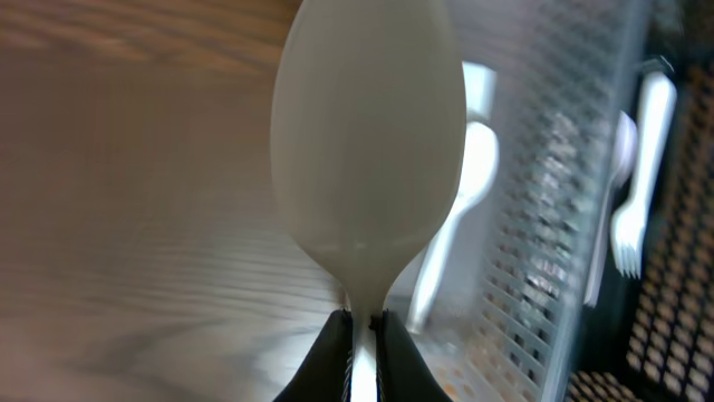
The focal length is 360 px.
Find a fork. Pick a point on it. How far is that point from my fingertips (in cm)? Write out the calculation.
Where the fingertips would meet: pixel (356, 329), depth ≈ 9.5 cm
Fork: pixel (658, 95), depth ≈ 28.0 cm
Forward = object depth - fingertip depth = 28.0 - 9.5 = 18.5 cm
Right of the fingertips ≈ 23.4 cm
Down from the fingertips ≈ -11.6 cm
Total distance = √(forward² + right² + down²) = √(18.5² + 23.4² + (-11.6)²) = 32.0 cm
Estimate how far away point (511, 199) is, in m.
0.273
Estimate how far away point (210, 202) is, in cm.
26.0
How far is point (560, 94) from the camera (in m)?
0.236
